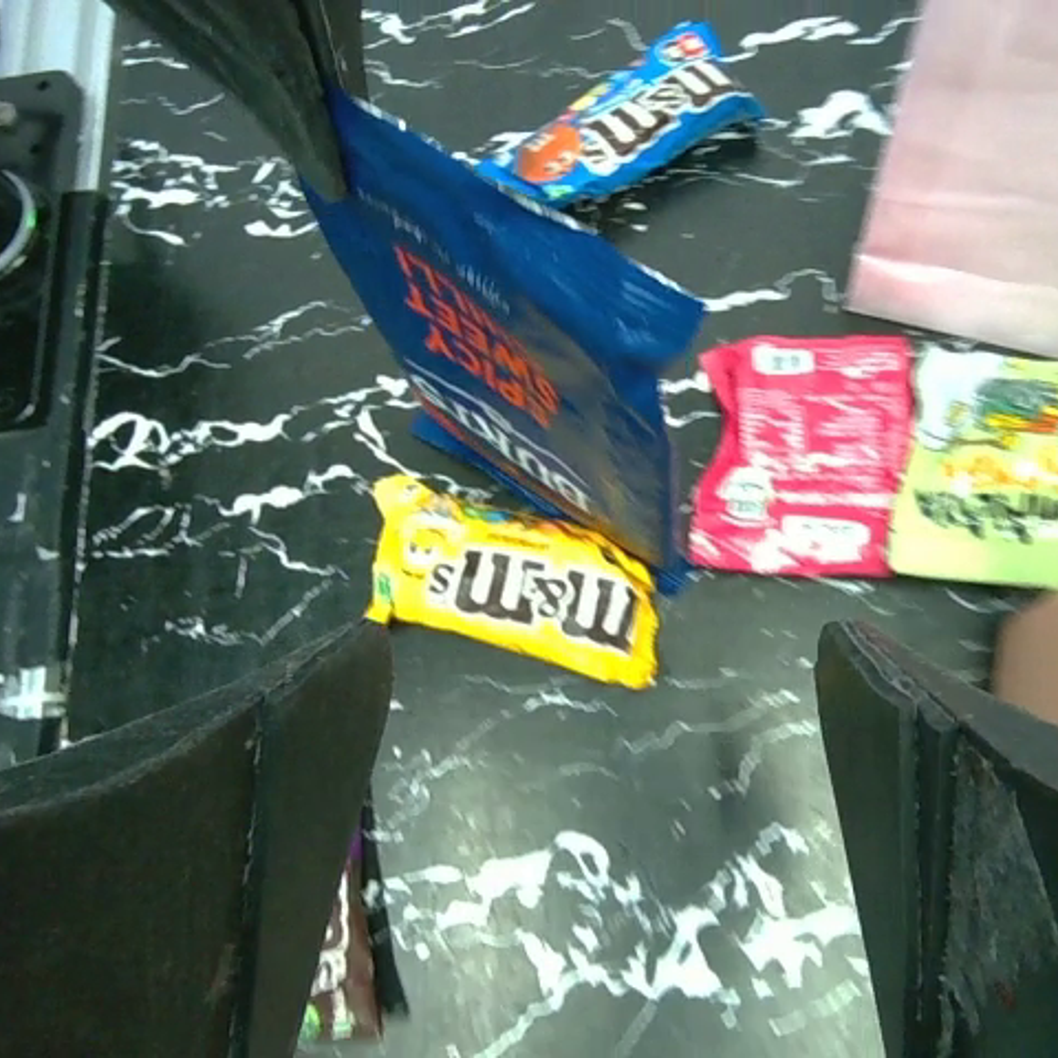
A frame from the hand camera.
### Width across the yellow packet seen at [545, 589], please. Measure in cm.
Just about 4.8cm.

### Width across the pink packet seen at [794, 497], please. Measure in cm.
Just about 7.4cm.

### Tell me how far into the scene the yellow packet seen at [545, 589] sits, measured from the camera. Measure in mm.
Roughly 324mm.

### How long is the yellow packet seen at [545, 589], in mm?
Roughly 110mm.

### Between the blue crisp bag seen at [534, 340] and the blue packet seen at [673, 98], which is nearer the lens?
The blue crisp bag is nearer the lens.

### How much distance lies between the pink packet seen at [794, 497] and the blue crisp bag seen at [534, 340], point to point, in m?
It comes to 0.158m.

